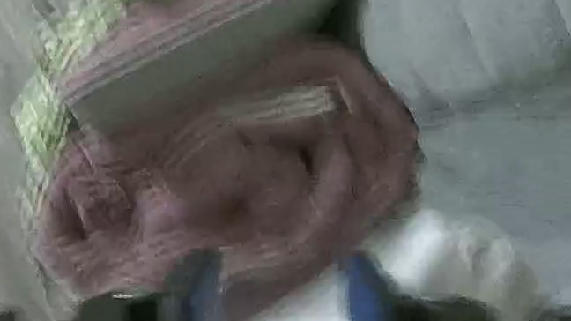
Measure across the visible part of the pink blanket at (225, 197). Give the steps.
True size ≈ 48.1 cm
Edges: (51, 273), (410, 118)
Size in the image = sqrt((410 - 51)^2 + (273 - 118)^2) = 391 px
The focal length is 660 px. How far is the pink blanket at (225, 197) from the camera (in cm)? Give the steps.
Depth = focal length * true size / size in the image = 660 * 48.1 / 391 = 81.2 cm
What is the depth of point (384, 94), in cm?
78.6
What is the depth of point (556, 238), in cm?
43.3
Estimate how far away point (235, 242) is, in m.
0.740
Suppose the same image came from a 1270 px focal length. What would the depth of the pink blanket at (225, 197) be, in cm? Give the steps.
Depth = focal length * true size / size in the image = 1270 * 48.1 / 391 = 156.2 cm
